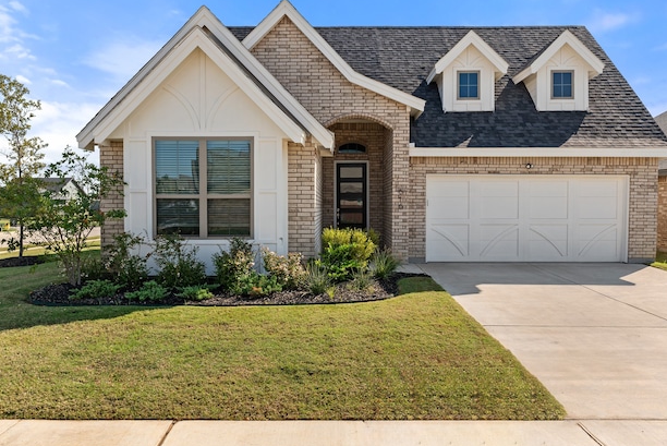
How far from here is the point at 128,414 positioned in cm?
334

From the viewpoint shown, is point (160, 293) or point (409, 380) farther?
point (160, 293)

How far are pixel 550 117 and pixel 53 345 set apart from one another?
12961 mm

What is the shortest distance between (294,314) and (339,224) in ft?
24.4

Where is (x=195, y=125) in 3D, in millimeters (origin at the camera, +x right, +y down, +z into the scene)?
(-2709, -1905, 7939)

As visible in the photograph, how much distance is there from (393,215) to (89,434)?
871 centimetres

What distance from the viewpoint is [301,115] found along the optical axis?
8406 millimetres

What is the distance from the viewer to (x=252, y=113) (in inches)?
314

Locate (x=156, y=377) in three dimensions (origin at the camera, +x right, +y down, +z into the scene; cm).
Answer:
(-170, 149, 390)

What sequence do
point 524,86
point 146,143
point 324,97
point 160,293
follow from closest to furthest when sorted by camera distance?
point 160,293 → point 146,143 → point 324,97 → point 524,86

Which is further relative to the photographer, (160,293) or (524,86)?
(524,86)

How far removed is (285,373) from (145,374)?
4.46 ft

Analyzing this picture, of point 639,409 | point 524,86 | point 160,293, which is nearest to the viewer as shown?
point 639,409

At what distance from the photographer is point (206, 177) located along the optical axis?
26.2 ft

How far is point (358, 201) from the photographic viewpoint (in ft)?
42.9

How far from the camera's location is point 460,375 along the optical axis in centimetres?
398

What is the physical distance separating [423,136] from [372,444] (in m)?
9.46

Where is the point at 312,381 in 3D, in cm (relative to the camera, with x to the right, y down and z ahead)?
(-20, 149, 384)

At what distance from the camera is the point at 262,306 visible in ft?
20.7

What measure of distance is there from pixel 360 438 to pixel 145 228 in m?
6.48

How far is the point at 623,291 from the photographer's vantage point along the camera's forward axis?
7914mm

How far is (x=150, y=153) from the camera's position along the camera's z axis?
7926mm
